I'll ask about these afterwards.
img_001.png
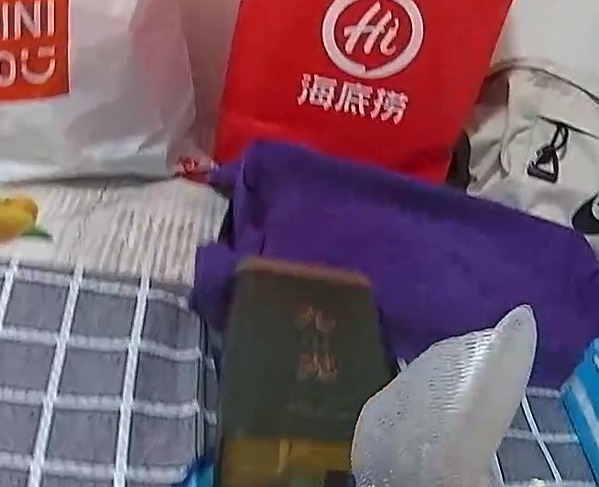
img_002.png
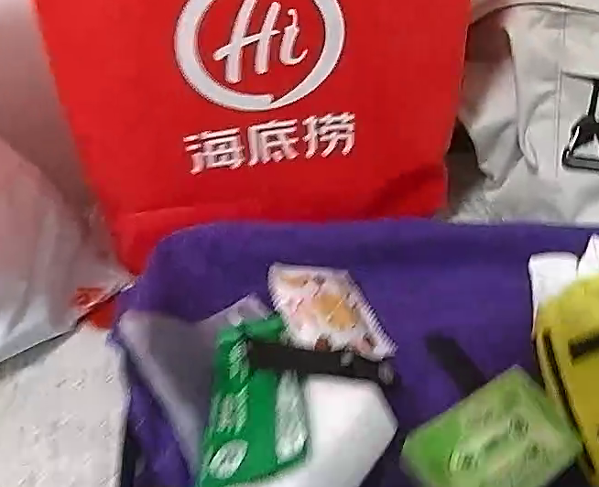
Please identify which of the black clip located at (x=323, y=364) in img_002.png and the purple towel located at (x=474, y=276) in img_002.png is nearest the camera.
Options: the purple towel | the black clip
the black clip
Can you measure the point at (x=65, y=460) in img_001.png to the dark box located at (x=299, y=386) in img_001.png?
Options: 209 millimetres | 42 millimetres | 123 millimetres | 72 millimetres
123 millimetres
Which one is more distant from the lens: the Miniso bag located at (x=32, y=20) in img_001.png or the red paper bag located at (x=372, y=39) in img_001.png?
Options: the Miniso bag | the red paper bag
the red paper bag
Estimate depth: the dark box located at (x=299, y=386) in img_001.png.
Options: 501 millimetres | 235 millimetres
235 millimetres
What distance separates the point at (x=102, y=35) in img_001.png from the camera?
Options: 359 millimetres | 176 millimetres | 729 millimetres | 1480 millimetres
359 millimetres
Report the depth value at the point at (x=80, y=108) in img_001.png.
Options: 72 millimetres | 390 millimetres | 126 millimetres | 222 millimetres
390 millimetres
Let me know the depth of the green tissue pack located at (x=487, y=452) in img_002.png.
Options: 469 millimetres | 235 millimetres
235 millimetres
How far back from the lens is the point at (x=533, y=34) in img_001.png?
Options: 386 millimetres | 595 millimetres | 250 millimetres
595 millimetres
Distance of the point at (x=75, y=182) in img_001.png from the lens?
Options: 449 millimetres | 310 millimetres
449 millimetres
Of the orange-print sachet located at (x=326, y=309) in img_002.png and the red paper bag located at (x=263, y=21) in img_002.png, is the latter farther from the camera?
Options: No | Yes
No
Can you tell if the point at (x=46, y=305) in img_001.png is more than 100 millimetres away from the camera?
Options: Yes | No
Yes
